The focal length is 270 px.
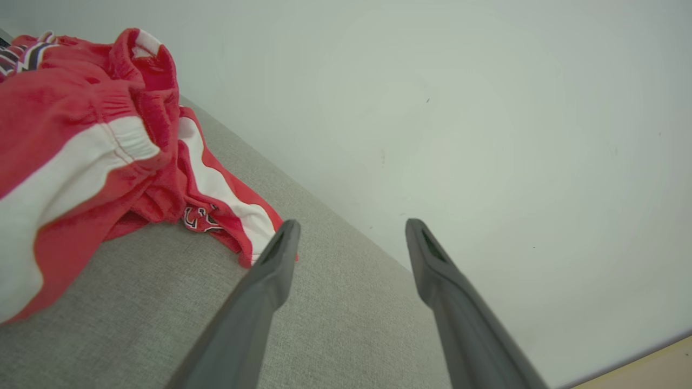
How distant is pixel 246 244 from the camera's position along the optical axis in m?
0.215

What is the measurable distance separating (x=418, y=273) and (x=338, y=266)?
0.805 feet

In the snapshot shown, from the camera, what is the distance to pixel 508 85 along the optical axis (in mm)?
576

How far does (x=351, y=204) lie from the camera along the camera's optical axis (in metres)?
0.728

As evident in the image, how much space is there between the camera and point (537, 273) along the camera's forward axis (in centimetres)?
81.6

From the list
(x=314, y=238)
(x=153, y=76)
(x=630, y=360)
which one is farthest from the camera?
(x=630, y=360)

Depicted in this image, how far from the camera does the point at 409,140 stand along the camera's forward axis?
64.0 cm

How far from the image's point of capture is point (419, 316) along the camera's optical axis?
37.5 centimetres

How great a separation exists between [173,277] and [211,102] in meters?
0.538

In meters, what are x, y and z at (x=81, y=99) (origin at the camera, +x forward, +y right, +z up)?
(0.106, -0.108, 0.036)

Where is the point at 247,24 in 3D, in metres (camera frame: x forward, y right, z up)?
(0.542, -0.195, 0.334)

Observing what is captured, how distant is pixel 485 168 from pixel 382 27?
0.411 meters

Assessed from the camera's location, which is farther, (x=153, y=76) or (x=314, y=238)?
(x=314, y=238)

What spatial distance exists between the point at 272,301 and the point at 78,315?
0.140m

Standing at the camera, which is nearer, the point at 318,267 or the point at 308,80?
the point at 318,267

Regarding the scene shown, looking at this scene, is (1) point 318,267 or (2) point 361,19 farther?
(2) point 361,19

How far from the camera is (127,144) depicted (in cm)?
12.0

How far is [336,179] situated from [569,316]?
0.964m

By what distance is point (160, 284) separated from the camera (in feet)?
0.573

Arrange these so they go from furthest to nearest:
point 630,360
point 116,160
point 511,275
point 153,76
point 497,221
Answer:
point 630,360 > point 511,275 > point 497,221 > point 153,76 > point 116,160

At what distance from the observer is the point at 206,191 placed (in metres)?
0.210

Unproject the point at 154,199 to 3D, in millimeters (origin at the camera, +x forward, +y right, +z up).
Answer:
(177, -125, -8)

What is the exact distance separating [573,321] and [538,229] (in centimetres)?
47.5
